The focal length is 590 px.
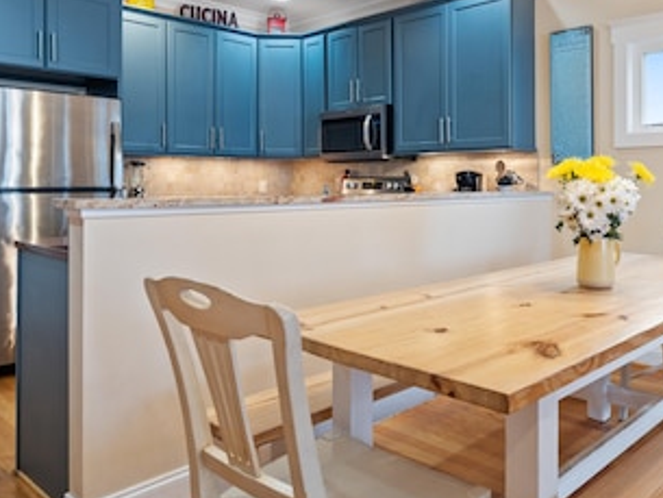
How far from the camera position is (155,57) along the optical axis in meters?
4.58

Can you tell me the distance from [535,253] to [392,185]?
1.50 m

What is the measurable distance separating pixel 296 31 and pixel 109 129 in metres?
2.36

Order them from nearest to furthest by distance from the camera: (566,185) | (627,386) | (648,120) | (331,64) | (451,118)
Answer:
1. (566,185)
2. (627,386)
3. (648,120)
4. (451,118)
5. (331,64)

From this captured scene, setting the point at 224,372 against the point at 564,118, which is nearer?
the point at 224,372

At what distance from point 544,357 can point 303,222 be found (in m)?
1.33

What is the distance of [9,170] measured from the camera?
3719mm

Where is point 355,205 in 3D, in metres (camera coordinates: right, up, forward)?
(0.12, 0.20, 2.53)

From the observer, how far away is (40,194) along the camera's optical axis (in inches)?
151

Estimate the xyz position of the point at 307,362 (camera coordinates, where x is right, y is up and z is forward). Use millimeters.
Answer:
(-75, -435, 2441)

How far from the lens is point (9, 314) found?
12.4 ft

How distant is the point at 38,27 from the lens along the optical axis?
385 cm

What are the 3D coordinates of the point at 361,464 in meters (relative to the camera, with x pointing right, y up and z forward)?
(0.08, -0.49, 1.42)

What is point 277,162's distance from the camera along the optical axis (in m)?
5.78

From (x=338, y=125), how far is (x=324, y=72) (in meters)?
0.52

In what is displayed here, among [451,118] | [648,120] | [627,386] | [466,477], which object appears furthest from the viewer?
[451,118]

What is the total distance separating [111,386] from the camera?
6.59 feet

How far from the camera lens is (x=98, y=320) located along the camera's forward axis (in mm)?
1945

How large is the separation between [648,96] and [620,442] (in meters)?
2.23

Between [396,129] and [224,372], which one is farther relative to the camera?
[396,129]

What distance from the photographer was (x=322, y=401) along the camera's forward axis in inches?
73.6

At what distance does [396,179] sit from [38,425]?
10.3ft

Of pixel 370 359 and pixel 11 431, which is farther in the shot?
pixel 11 431
